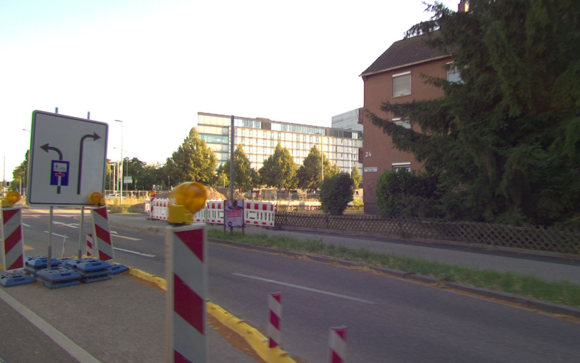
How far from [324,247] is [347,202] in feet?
40.2

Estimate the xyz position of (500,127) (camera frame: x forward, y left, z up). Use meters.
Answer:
(11.12, -6.37, 1.58)

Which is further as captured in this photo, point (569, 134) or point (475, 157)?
point (475, 157)

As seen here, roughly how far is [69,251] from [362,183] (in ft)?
59.9

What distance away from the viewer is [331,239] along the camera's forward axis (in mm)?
12193

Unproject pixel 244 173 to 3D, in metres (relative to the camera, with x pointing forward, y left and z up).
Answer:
(79.55, 9.84, 1.67)

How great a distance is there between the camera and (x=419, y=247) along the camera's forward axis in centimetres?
1016

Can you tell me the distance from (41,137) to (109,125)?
1.18m

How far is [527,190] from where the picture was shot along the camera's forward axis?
1006cm

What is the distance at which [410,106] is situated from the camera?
14.8 meters

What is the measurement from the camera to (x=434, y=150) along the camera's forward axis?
13.1 m

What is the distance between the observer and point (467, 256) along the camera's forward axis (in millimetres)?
8676

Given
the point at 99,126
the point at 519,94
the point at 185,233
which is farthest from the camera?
the point at 185,233

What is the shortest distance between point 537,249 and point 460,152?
3.52 m

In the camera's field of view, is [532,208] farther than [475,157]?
No

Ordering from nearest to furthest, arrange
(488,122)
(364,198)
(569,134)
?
(569,134) < (488,122) < (364,198)

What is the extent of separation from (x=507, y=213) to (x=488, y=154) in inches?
79.3

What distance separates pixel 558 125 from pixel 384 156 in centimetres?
1261

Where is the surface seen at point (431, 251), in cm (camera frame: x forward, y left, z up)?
(951, -366, -175)

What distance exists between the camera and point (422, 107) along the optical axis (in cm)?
1444

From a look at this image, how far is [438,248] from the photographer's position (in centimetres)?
980

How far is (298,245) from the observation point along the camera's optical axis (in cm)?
1015

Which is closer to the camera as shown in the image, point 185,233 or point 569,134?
point 569,134
